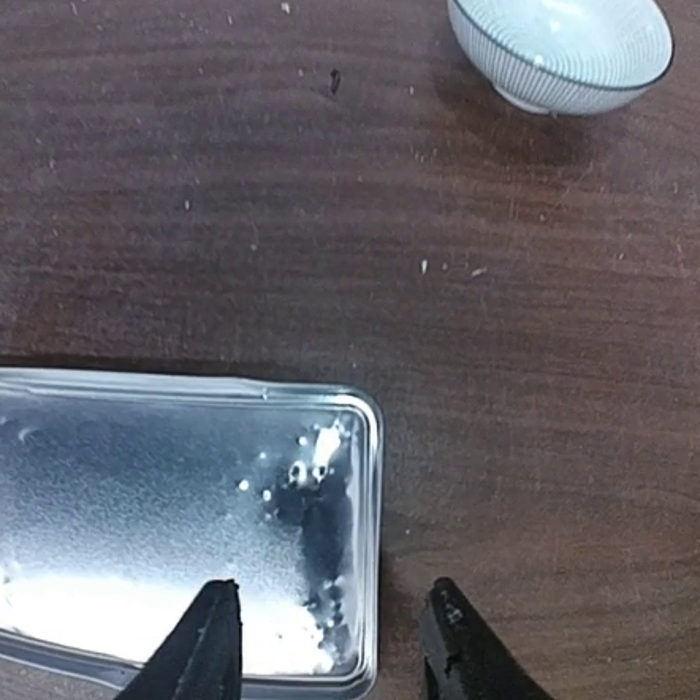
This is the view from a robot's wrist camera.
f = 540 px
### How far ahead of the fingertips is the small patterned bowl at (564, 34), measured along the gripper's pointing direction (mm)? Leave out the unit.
214

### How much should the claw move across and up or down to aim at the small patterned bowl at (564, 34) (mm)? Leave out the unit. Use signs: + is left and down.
-125, -129

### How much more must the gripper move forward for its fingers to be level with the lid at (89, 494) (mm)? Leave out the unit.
86

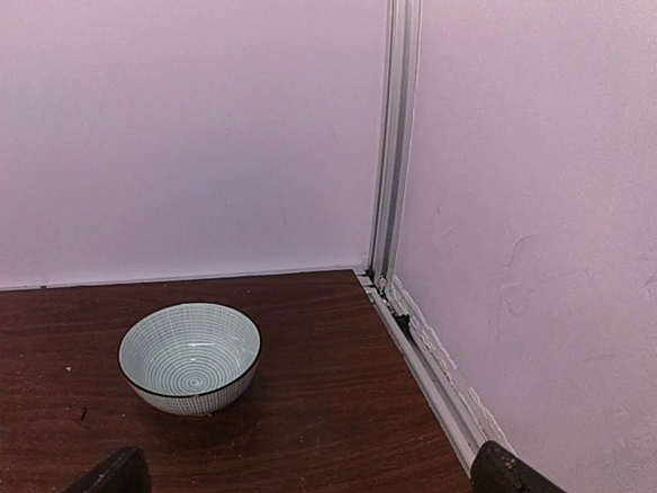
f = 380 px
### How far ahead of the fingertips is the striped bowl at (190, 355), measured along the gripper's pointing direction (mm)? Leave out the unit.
192

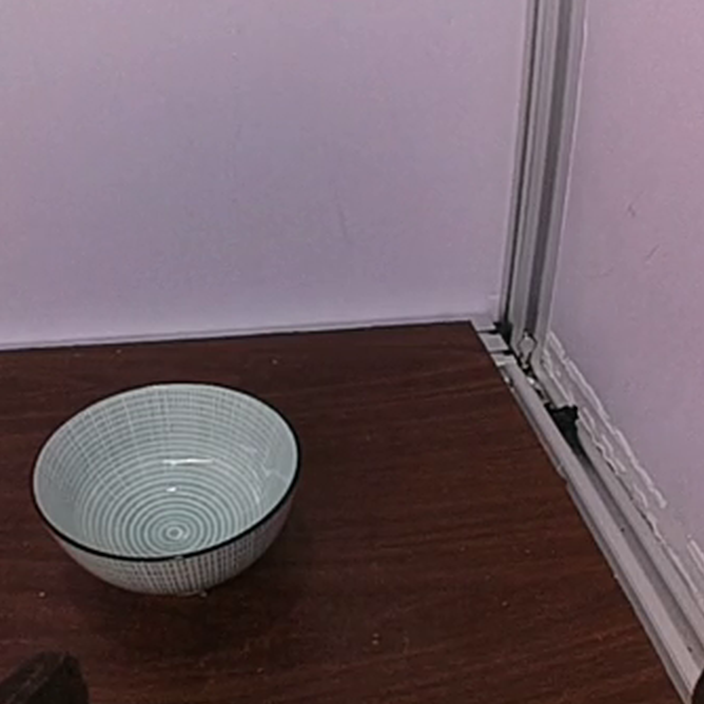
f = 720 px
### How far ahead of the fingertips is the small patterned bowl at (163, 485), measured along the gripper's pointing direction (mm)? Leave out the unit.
188

